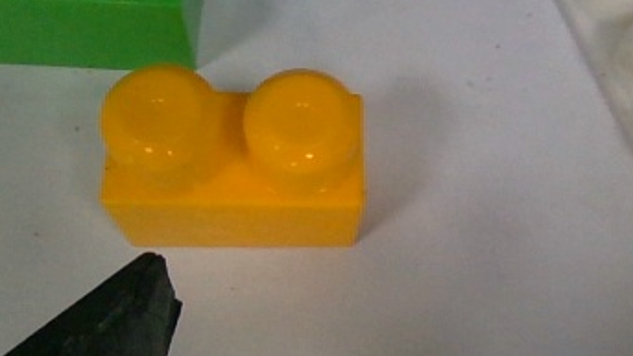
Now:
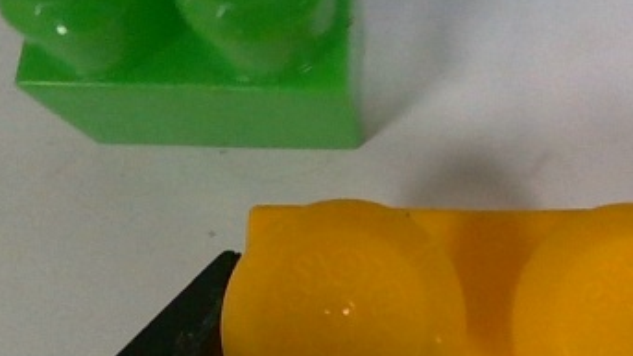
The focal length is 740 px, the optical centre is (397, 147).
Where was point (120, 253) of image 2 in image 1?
[3, 141]
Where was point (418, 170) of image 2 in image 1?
[238, 88]
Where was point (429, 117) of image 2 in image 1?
[248, 52]
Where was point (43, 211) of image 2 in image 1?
out of view
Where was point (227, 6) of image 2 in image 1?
out of view
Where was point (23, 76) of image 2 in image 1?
out of view
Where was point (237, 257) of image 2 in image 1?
on the gripper
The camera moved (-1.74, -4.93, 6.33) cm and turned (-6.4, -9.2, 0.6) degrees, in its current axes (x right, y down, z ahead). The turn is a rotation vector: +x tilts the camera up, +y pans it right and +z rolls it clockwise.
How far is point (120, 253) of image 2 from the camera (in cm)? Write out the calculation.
Match in image 1: (3, 141)
Lens distortion: small
With the camera's turn undone = (3, 141) rotated by (6.4, 9.2, -0.6) degrees = (142, 64)
Disparity in y = 64 - 253 = -189 px
Pixels from centre = 64 - 147 = -83 px
Depth = (focal length * move down - pixels from centre * move ahead) / disparity = (740 * (-4.93) - (-83) * 6.33) / (-189) = (-3648.2 - (-525.39)) / (-189) = -3122.81 / (-189) = 16.5 cm
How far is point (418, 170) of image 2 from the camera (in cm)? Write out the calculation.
Match in image 1: (238, 88)
Lens distortion: small
With the camera's turn undone = (238, 88) rotated by (6.4, 9.2, -0.6) degrees = (357, 7)
Disparity in y = 7 - 170 = -163 px
Pixels from centre = 7 - 147 = -140 px
Depth = (focal length * move down - pixels from centre * move ahead) / disparity = (740 * (-4.93) - (-140) * 6.33) / (-163) = (-3648.2 - (-886.2)) / (-163) = -2762 / (-163) = 16.9 cm
